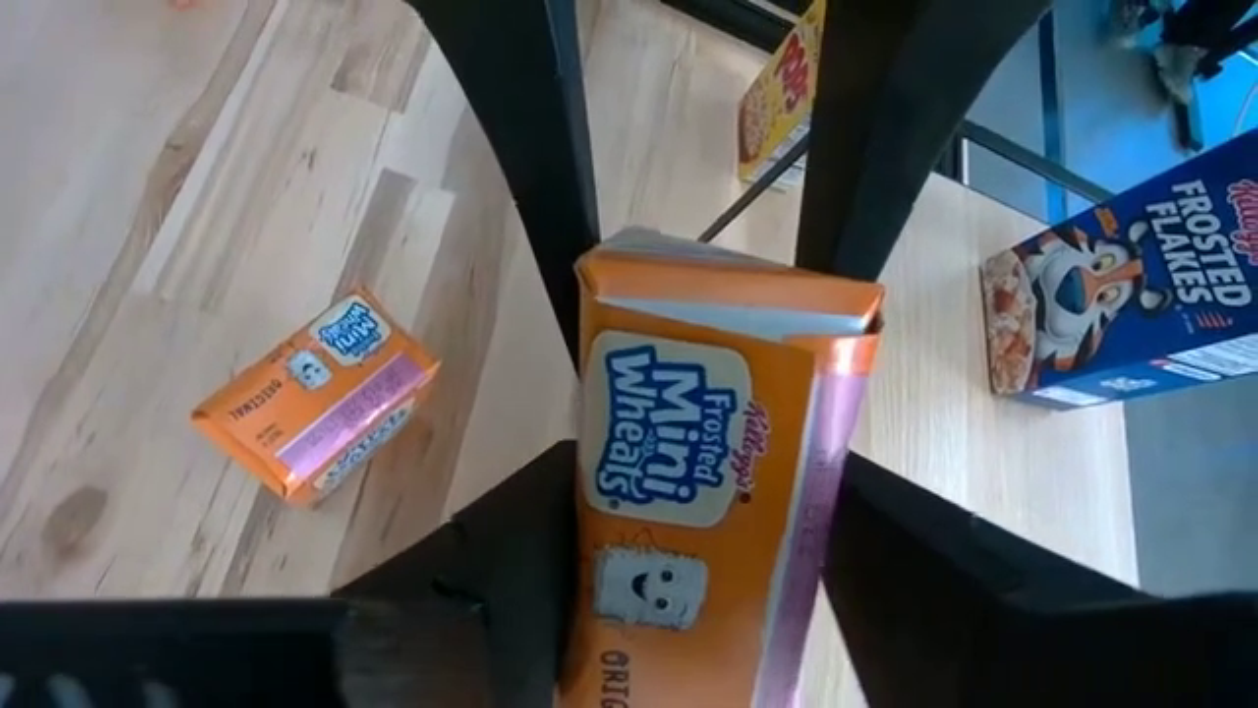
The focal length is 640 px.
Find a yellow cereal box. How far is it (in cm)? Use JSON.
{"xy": [775, 107], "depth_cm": 43.6}
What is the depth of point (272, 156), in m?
0.353
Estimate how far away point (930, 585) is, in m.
0.067
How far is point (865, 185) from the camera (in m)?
0.097
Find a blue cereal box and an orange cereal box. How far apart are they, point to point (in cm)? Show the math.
Blue cereal box: pixel (1121, 307), depth ≈ 24.8 cm
Orange cereal box: pixel (728, 337), depth ≈ 7.8 cm
Difference across the image ≈ 17.9 cm
Depth difference = 24.8 - 7.8 = 17.0 cm
Distance = √(difference across the image² + depth difference²) = √(17.9² + 17.0²) = 24.7 cm
